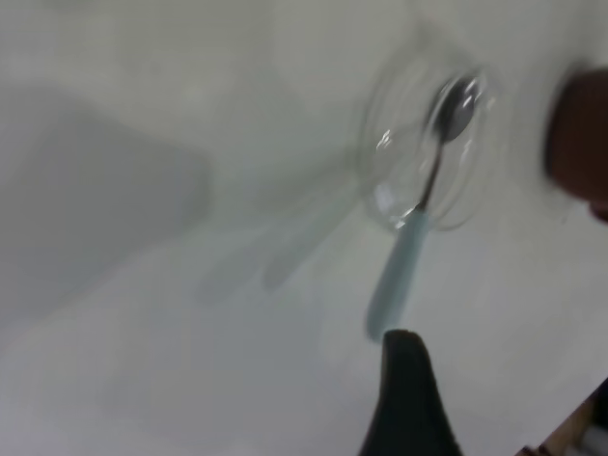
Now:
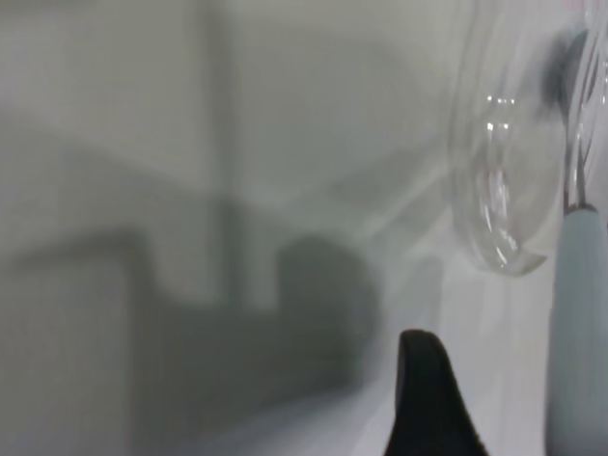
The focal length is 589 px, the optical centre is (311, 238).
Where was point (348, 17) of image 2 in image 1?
[292, 182]
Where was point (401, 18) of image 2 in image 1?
[321, 162]
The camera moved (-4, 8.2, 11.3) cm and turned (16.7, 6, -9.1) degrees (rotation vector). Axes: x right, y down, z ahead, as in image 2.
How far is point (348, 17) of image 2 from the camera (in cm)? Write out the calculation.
Match in image 1: (292, 182)
Lens distortion: small
With the camera's turn undone = (292, 182) rotated by (-16.7, -6, 9.1) degrees = (224, 348)
Parallax in y = 348 - 17 = 331 px
Pixels from centre = 348 - 238 = 110 px
Depth = (focal length × move down - pixels from centre × move ahead) / parallax = (589 × 8.2 - 110 × 11.3) / 331 = (4829.8 - 1243) / 331 = 3586.8 / 331 = 10.8 cm
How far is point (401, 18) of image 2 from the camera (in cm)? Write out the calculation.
Match in image 1: (321, 162)
Lens distortion: small
With the camera's turn undone = (321, 162) rotated by (-16.7, -6, 9.1) degrees = (257, 332)
Parallax in y = 332 - 18 = 314 px
Pixels from centre = 332 - 238 = 94 px
Depth = (focal length × move down - pixels from centre × move ahead) / parallax = (589 × 8.2 - 94 × 11.3) / 314 = (4829.8 - 1062.2) / 314 = 3767.6 / 314 = 12.0 cm
